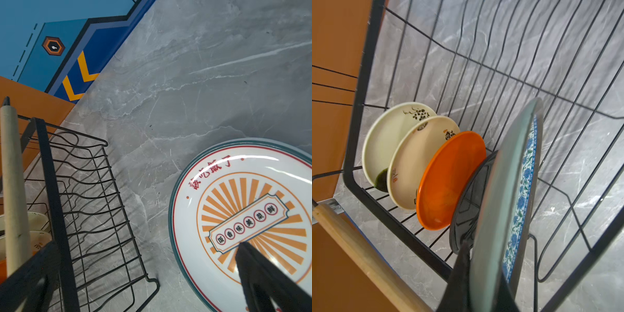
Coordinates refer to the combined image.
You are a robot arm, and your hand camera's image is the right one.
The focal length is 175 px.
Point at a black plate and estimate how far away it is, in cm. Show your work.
Location: (471, 194)
Endpoints: (456, 253), (480, 165)
Apparent size = sqrt((480 - 456)**2 + (253 - 165)**2) = 91 px
Actual size ~ 11.2 cm
Distance from the camera = focal length * actual size / apparent size = 175 * 11.2 / 91 = 21.5 cm
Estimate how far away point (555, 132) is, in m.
0.28
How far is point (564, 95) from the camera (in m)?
0.27
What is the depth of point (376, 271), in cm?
18.6
